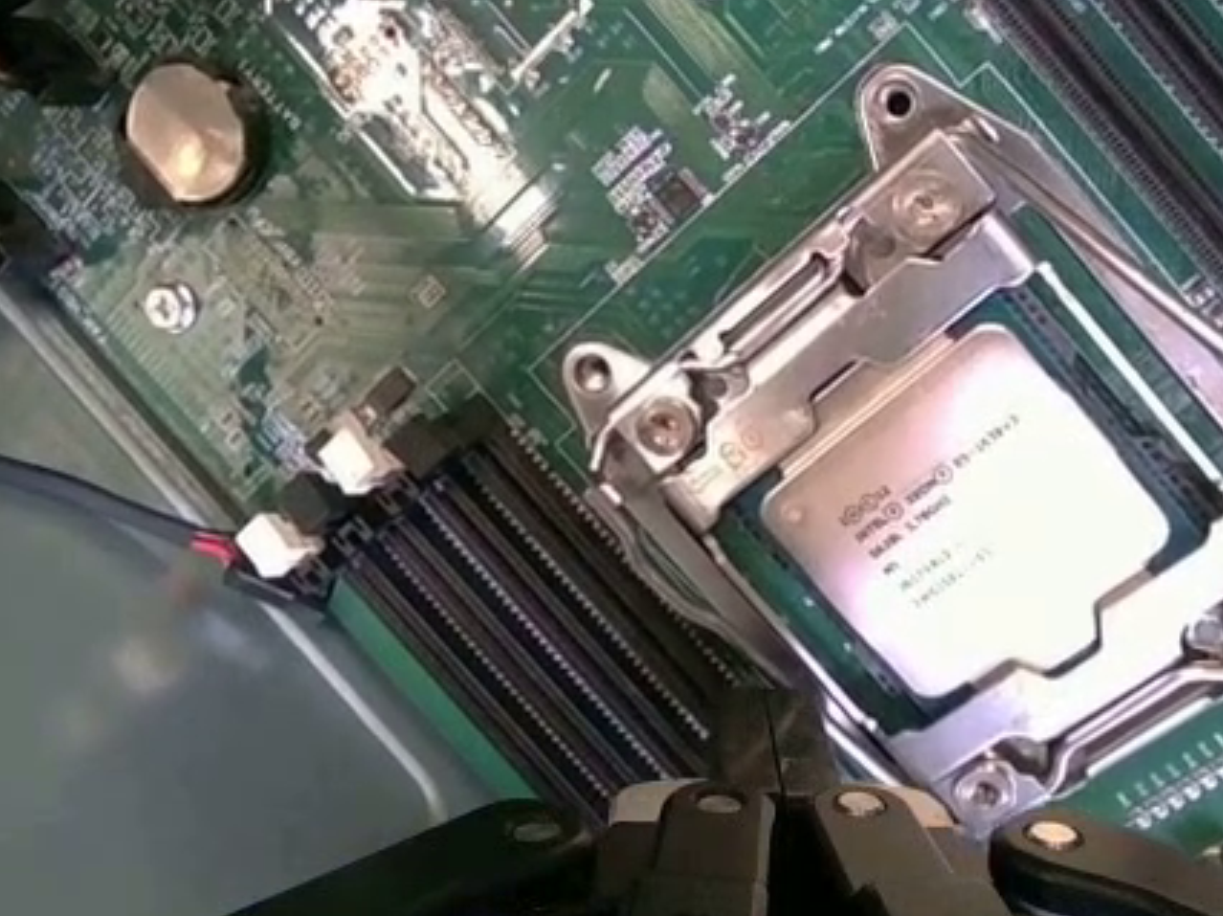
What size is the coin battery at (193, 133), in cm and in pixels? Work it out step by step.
True size ~ 2.0 cm
Edges: (193, 64), (193, 205)
Size in pixels = 205 - 64 = 141 px
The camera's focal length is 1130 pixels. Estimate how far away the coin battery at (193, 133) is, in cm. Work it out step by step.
Distance from the camera = focal length * true size / size in pixels = 1130 * 2.0 / 141 = 16.0 cm
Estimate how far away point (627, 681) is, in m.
0.174
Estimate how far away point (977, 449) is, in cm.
14.9
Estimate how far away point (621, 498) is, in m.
0.166
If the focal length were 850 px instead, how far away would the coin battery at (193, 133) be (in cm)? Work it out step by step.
Distance from the camera = focal length * true size / size in pixels = 850 * 2.0 / 141 = 12.1 cm
